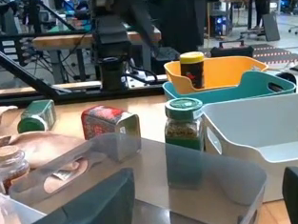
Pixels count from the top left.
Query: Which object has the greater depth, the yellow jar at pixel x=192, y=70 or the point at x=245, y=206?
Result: The yellow jar at pixel x=192, y=70.
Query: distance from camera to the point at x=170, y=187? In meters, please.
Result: 0.340 m.
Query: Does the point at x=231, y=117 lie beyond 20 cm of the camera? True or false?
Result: True.
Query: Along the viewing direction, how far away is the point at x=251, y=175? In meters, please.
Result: 0.263 m.
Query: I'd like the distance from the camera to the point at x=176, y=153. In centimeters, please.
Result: 32.0 cm.
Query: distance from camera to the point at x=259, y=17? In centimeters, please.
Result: 408.4 cm.
